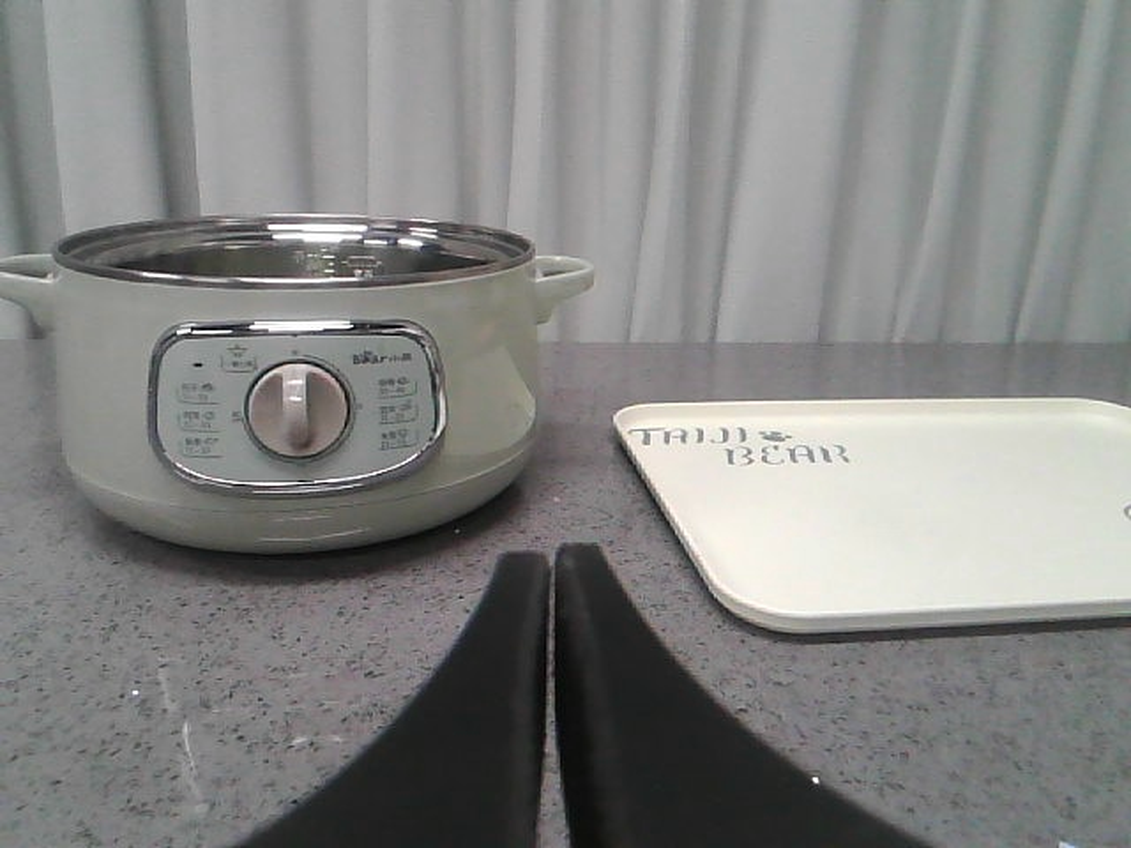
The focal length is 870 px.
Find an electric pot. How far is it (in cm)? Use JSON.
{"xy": [285, 380], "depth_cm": 35.0}
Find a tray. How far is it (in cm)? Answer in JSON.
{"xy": [826, 516], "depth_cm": 46.2}
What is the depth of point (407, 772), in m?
0.067
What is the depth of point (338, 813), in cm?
6.2
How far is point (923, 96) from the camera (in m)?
0.810
